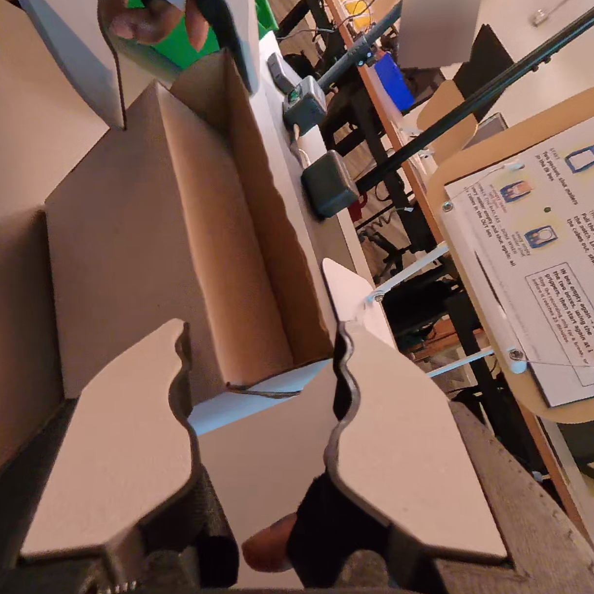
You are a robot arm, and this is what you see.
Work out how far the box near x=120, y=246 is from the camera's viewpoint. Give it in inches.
7.0 in
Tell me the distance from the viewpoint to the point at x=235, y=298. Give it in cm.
15.9 cm
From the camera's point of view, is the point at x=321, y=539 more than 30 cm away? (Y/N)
N
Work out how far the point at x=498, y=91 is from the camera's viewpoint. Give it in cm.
151.9 cm
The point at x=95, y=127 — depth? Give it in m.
0.309 m
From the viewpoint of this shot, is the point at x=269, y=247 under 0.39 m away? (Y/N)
Y
